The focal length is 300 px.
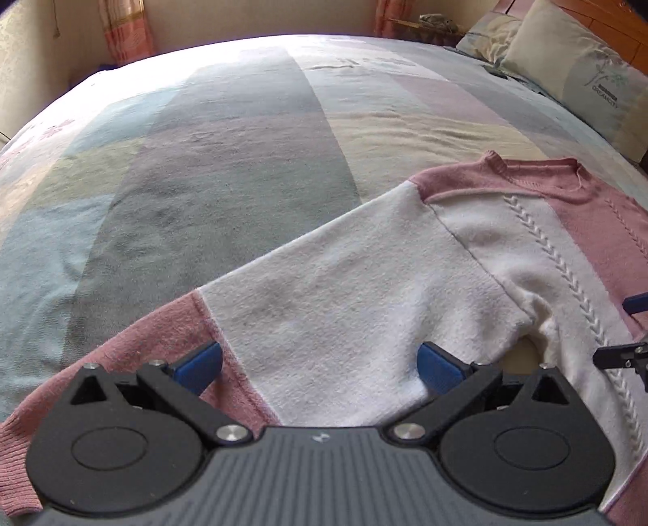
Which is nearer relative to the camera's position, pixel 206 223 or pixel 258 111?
pixel 206 223

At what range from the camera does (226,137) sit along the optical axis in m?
0.310

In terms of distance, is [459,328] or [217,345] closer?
[217,345]

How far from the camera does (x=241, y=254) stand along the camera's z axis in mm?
206

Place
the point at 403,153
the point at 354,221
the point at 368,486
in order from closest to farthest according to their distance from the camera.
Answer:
the point at 368,486 < the point at 354,221 < the point at 403,153

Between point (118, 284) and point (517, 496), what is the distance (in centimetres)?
24.0

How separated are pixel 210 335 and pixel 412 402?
0.116 meters

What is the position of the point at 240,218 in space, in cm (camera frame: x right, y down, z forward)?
(-6.2, -4.3, 22.8)

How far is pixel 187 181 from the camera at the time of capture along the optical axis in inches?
10.19

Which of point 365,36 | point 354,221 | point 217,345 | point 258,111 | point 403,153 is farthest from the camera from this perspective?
point 365,36

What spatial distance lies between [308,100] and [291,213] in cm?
24.8

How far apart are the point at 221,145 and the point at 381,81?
0.348 meters

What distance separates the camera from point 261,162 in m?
0.276

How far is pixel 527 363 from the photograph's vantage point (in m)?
0.156

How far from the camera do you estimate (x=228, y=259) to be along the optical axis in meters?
0.203

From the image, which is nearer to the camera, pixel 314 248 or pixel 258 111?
pixel 314 248

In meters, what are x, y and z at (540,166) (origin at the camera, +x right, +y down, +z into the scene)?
(0.308, -0.149, 0.321)

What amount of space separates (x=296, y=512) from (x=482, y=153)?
0.400 metres

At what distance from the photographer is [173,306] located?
0.170 m

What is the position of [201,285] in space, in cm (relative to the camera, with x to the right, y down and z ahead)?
(-7.9, 0.8, 18.9)

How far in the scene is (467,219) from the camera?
8.94 inches

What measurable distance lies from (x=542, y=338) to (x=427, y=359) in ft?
0.338

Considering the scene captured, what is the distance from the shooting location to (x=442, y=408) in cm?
6.9
